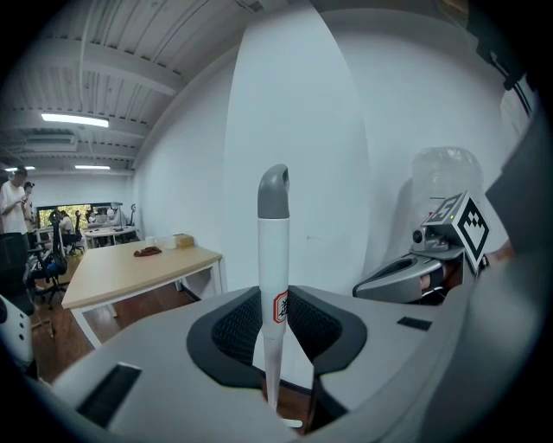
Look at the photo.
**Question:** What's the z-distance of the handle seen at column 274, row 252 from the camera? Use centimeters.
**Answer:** It's about 9.1 cm away.

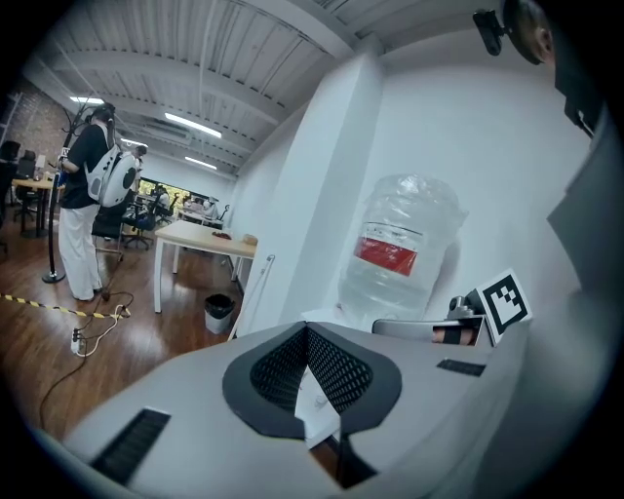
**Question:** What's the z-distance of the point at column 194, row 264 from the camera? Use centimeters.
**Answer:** It's about 217.1 cm away.

